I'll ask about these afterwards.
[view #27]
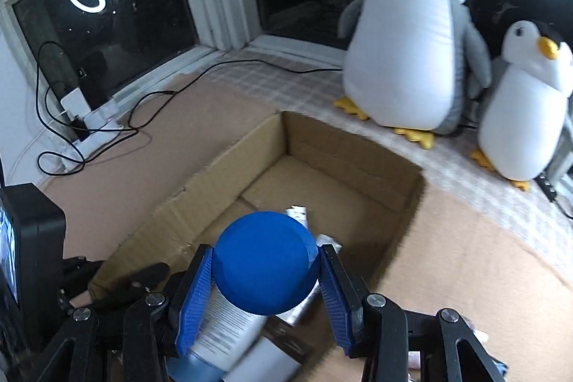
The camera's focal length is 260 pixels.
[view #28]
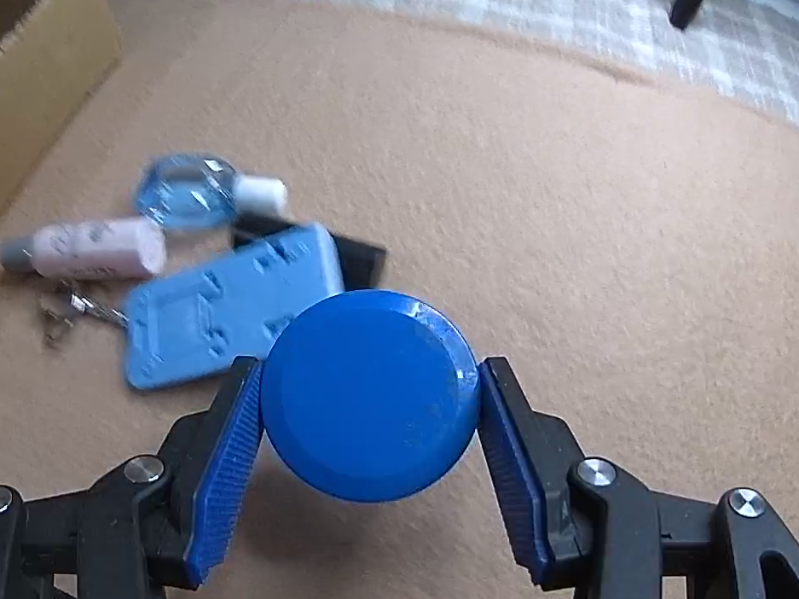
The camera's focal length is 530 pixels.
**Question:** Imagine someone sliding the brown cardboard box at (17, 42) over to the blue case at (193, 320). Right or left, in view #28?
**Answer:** Right

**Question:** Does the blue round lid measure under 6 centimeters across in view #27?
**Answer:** Yes

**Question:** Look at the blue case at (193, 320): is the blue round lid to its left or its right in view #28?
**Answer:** Right

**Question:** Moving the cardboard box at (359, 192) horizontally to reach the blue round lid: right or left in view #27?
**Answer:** Left

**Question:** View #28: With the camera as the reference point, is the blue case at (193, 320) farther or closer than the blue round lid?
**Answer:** Farther

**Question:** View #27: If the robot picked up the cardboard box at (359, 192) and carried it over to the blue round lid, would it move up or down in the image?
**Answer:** Down

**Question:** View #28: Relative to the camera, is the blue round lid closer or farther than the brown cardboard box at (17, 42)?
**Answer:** Closer

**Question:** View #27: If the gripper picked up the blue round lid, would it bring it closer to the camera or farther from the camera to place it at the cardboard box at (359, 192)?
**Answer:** Farther

